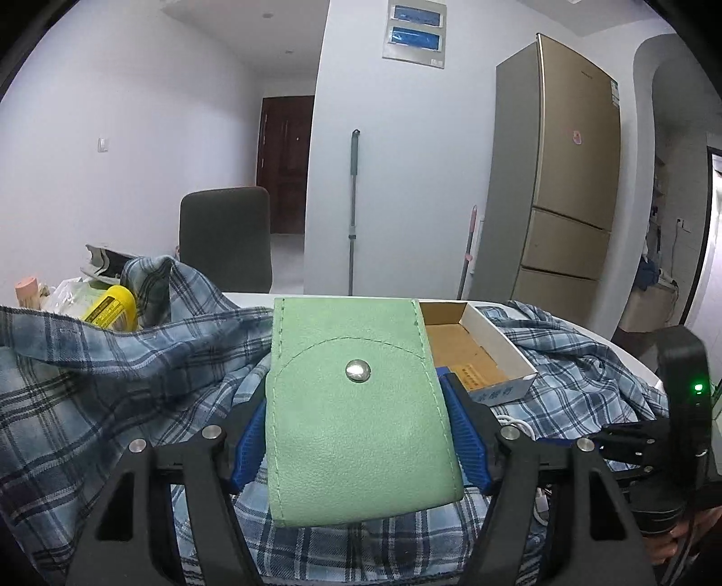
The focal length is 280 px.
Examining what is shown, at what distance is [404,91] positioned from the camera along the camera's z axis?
1.09 m

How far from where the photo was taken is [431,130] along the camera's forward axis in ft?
3.88

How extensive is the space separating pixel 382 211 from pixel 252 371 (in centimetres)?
125.7

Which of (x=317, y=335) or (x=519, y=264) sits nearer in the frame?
(x=317, y=335)

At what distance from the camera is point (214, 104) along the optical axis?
1.97 metres

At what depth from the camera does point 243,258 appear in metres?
1.02

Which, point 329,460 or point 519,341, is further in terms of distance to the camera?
point 519,341

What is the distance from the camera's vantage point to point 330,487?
7.6 centimetres

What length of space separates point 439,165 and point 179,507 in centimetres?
152.5

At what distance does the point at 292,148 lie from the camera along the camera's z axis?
340.7 centimetres

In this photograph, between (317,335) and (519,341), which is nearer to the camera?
(317,335)

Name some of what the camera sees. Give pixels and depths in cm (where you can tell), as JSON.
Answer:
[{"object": "yellow tube", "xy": [111, 309]}, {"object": "cardboard box", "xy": [501, 342], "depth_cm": 34.2}, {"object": "plaid shirt", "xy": [113, 383]}]

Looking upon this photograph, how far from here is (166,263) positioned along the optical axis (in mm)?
236

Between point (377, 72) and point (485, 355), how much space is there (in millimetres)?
1425

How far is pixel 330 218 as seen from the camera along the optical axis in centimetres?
138.3

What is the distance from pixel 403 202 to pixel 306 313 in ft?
4.48

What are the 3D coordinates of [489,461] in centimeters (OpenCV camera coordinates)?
(3.7, 4.6, 6.5)

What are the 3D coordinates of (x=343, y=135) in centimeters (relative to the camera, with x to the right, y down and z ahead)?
(-8.9, -84.6, 119.9)
